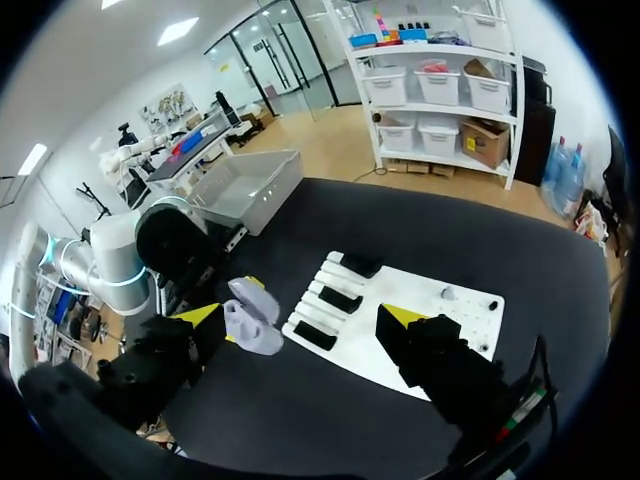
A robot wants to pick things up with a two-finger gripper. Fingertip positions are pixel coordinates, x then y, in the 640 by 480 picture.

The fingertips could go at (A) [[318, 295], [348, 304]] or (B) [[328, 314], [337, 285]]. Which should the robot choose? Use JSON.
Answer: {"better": "B", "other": "finger_hits_object"}

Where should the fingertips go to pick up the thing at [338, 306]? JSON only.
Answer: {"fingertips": [[335, 316], [348, 290]]}

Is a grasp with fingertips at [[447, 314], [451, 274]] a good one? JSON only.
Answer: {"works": true}

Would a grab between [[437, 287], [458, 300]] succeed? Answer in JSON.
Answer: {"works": true}

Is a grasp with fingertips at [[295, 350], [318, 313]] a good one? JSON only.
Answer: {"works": true}

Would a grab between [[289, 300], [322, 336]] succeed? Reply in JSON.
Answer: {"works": false, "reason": "finger_hits_object"}

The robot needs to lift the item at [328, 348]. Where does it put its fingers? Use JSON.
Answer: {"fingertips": [[310, 351], [326, 325]]}

